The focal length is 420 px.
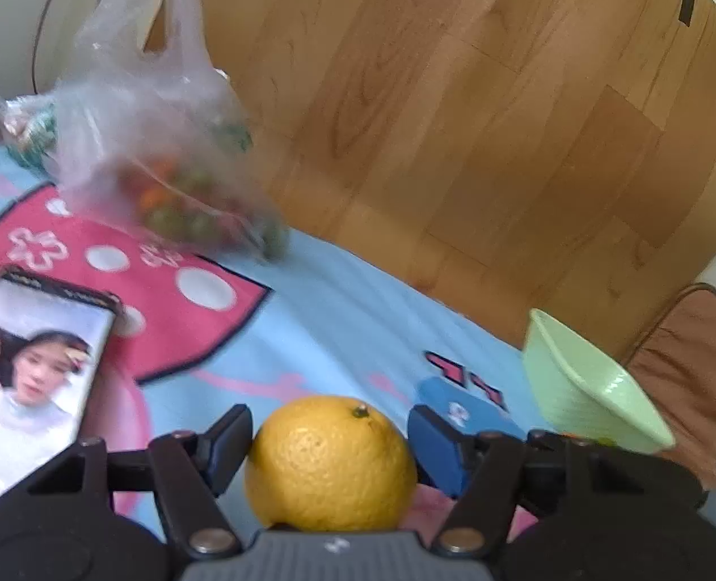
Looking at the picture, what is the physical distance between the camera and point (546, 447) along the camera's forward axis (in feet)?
0.320

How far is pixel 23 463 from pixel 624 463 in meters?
0.176

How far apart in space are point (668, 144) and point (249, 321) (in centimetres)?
47.6

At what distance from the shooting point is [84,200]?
204 mm

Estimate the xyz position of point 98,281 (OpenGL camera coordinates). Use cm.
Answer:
(-14.4, 0.7, -20.3)

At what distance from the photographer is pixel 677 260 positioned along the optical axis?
1.393 feet

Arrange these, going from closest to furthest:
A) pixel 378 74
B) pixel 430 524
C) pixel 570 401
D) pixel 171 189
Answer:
1. pixel 430 524
2. pixel 171 189
3. pixel 570 401
4. pixel 378 74

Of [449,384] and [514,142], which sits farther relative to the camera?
[514,142]

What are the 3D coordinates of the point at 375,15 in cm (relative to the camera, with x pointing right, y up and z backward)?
(2.2, 28.9, -37.5)

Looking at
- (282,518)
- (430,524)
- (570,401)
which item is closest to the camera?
(282,518)

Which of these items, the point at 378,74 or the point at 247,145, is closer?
the point at 247,145

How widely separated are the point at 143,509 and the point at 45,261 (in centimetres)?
15.8

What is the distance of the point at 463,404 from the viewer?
0.287 meters

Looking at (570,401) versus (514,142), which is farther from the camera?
(514,142)

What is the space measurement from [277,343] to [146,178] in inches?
5.20

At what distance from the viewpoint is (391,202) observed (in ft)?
1.518

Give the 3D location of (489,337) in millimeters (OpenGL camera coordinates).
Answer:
(139, -48, -430)

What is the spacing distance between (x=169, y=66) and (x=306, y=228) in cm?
24.7

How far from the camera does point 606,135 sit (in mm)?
380

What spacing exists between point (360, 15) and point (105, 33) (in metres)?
0.286

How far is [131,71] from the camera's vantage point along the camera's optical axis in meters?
0.205

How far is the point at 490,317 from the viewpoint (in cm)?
48.6

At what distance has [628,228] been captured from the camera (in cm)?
42.2
